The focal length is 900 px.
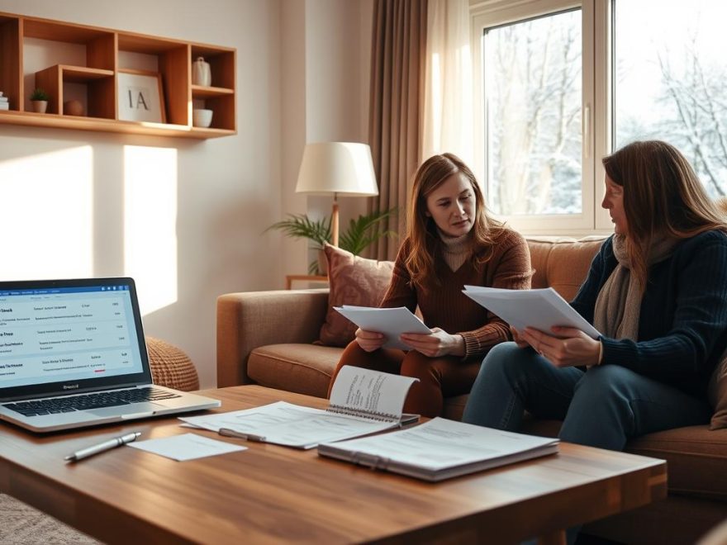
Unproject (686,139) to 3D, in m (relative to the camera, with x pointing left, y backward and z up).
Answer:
(-1.25, -3.46, 0.52)

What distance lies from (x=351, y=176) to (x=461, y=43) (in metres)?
0.80

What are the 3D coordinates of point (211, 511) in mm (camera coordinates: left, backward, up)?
(176, -1035, -276)

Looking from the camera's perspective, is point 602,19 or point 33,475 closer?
point 33,475

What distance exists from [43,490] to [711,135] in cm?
290

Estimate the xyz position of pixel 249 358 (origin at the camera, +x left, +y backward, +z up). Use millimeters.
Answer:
(414, -3240, -312)

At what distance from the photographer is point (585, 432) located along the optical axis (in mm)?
1775

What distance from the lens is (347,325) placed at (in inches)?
131

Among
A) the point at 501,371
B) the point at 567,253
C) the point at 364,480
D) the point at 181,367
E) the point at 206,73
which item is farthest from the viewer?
the point at 206,73

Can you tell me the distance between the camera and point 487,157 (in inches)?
167

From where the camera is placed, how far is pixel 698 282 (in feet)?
6.44

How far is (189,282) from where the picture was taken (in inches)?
172

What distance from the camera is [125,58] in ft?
13.5

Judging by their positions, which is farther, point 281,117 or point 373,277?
point 281,117

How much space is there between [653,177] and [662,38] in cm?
167

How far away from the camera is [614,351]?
1873mm

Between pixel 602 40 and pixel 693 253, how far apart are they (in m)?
1.92

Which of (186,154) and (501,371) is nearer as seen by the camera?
(501,371)

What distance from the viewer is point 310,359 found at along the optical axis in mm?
2992

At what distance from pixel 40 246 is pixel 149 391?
233 centimetres

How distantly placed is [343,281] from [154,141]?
1441 millimetres

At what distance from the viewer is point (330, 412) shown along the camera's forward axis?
5.42ft

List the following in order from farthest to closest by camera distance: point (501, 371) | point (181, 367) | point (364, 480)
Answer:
point (181, 367) → point (501, 371) → point (364, 480)
